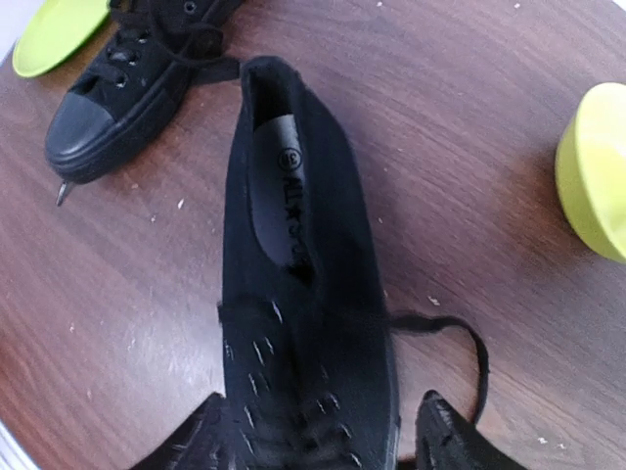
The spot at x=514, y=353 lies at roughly 16.7cm from the camera.
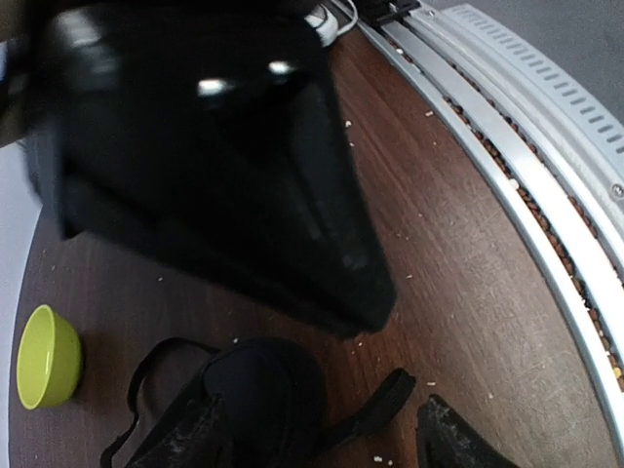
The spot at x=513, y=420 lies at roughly 13.5cm from the camera.
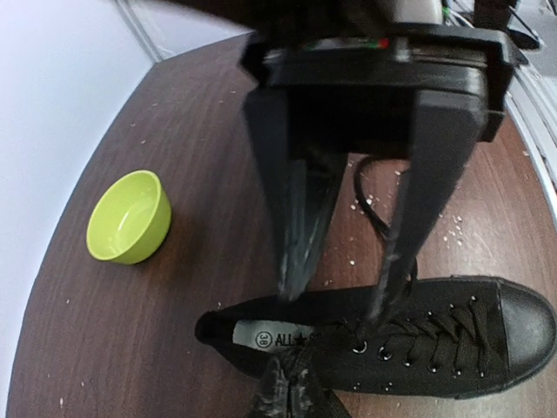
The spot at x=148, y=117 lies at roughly 48.7cm from the camera.
